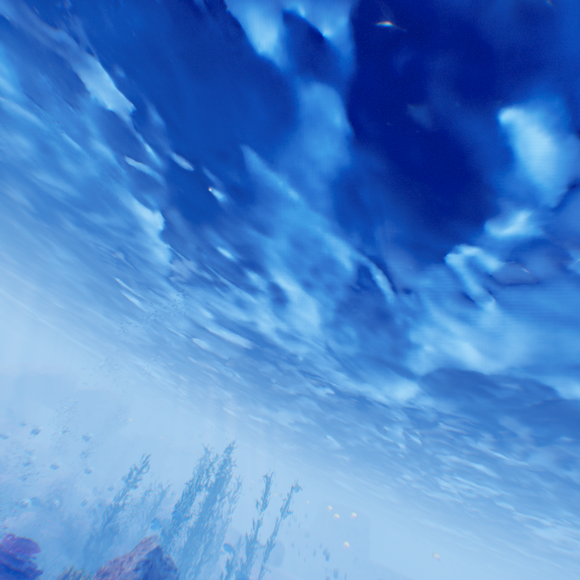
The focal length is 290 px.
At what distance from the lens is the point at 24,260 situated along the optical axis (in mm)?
21000

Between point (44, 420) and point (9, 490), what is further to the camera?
point (44, 420)

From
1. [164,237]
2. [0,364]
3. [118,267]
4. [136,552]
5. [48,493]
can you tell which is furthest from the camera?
[0,364]

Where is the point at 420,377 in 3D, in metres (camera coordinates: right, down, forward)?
(5.31, 3.57, 11.85)

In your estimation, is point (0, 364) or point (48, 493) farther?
point (0, 364)

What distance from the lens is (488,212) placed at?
6.01m

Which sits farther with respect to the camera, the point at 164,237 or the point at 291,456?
the point at 291,456

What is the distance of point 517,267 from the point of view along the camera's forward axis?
21.9ft

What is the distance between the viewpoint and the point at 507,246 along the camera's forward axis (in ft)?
21.0

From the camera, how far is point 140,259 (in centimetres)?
1377

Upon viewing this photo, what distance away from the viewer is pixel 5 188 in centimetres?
1366

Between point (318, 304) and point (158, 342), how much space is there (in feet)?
57.7

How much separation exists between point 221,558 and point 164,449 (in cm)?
2904

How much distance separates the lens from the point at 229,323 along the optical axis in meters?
15.2

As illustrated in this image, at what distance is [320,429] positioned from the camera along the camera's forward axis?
78.3ft

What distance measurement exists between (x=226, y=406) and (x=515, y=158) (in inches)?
1302

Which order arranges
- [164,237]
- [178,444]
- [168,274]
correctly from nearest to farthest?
[164,237] < [168,274] < [178,444]

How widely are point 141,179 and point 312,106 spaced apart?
6.43 meters

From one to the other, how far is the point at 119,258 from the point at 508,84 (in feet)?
51.7

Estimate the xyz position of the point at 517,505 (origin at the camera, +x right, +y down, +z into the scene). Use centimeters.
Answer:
(1482, 1406, 1894)

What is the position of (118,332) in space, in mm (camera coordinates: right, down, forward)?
(-15471, 3796, 26125)

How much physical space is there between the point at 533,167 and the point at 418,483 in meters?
27.8

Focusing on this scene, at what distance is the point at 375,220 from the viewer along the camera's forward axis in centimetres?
720
